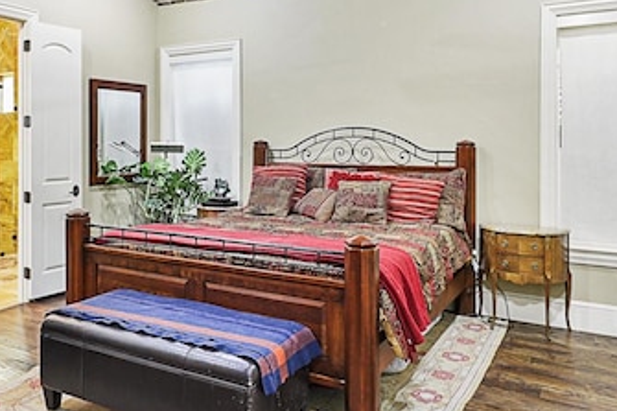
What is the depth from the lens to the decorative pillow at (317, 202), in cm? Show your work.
Edges: (295, 203), (332, 213)
Real size parallel to the image plane ≈ 30.4 cm
Size in pixels = √((332 - 295)² + (213 - 203)²) = 38 px
Focal length ≈ 600 px
Distance from the camera = focal length · real size / size in pixels = 600 · 30.4 / 38 = 480.0 cm
